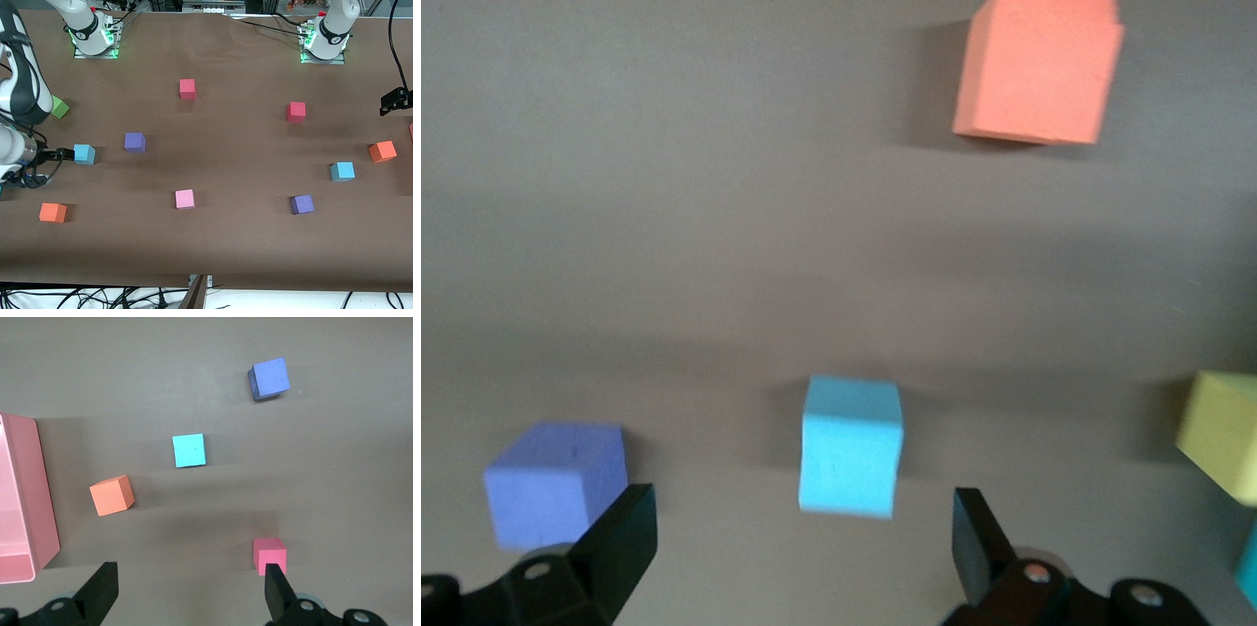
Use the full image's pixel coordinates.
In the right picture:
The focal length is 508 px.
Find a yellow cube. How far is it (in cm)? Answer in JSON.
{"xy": [1225, 431], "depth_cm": 31.5}
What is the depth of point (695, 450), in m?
0.37
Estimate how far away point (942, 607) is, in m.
0.41
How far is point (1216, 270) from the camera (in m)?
0.32
